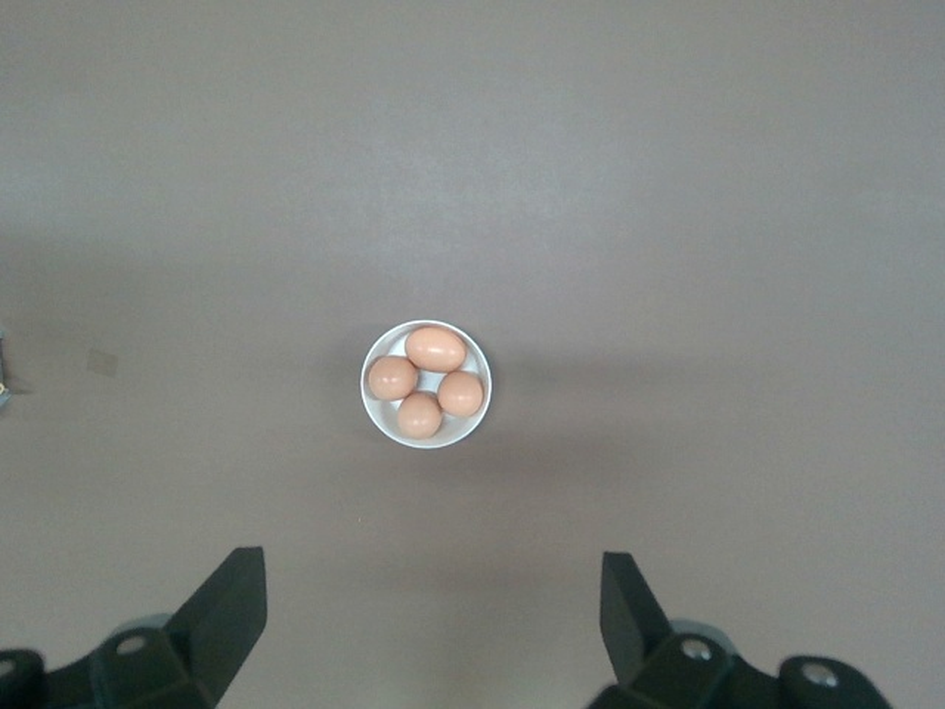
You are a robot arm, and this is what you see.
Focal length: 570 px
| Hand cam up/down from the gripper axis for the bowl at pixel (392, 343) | up |
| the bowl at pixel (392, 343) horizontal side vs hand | left |
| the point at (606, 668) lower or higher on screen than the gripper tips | lower |
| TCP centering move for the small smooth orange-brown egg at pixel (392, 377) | left by 0.062 m / up by 0.000 m |
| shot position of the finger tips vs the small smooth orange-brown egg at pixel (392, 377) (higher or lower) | lower |
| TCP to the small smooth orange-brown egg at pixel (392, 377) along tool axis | 0.356 m |
